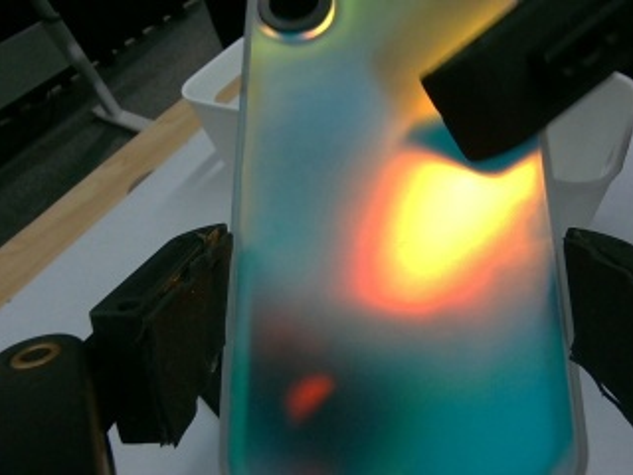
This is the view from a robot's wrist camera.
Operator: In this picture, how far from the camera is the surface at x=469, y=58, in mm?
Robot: 76
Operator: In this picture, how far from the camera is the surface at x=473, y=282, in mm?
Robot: 89
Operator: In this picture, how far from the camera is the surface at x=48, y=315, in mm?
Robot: 330
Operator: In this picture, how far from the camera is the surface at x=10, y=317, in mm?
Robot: 336
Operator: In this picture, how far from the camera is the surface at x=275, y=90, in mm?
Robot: 108
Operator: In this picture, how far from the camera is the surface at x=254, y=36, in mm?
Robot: 116
